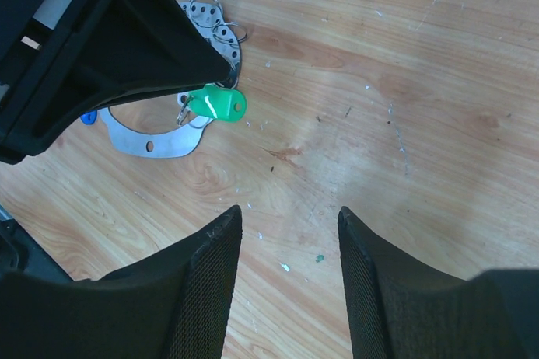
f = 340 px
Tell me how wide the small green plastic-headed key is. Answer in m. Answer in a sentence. My estimate is 0.021 m.
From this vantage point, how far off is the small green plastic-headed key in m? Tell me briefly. Roughly 0.229 m.
